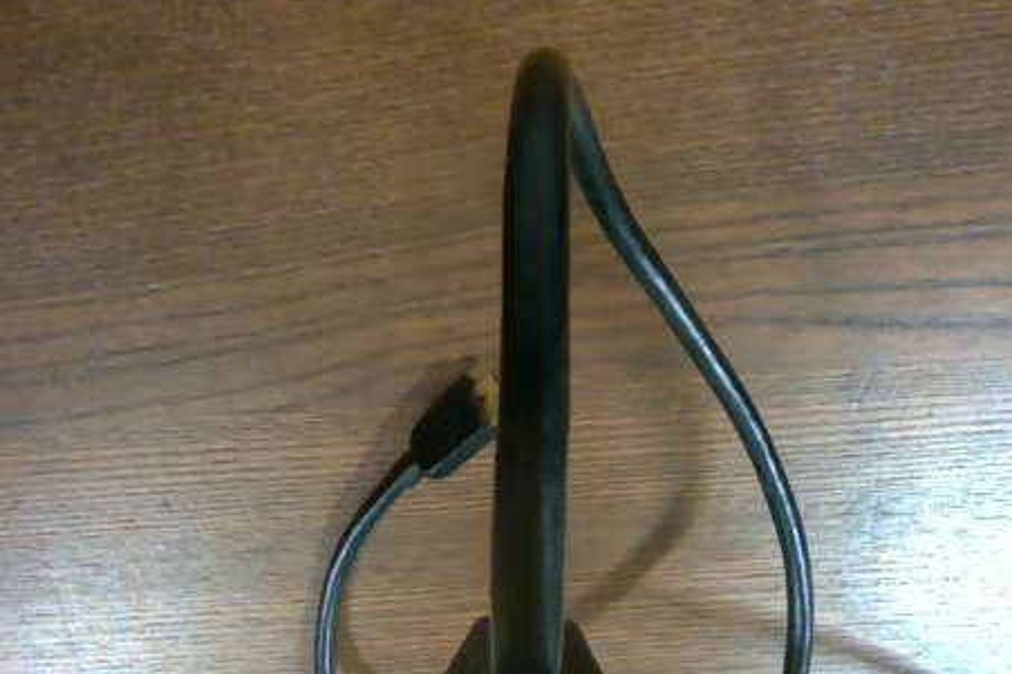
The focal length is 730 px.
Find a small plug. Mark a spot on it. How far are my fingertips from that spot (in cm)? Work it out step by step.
Where the fingertips would meet: pixel (531, 657), depth ≈ 9.5 cm
Small plug: pixel (455, 428), depth ≈ 17.8 cm
Forward = object depth - fingertip depth = 17.8 - 9.5 = 8.3 cm
Right of the fingertips ≈ -1.9 cm
Down from the fingertips ≈ -2.7 cm
Distance = sqrt(forward^2 + right^2 + down^2) = sqrt(8.3^2 + (-1.9)^2 + (-2.7)^2) = 8.9 cm
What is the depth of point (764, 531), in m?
0.193
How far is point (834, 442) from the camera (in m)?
0.185
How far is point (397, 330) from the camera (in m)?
0.177
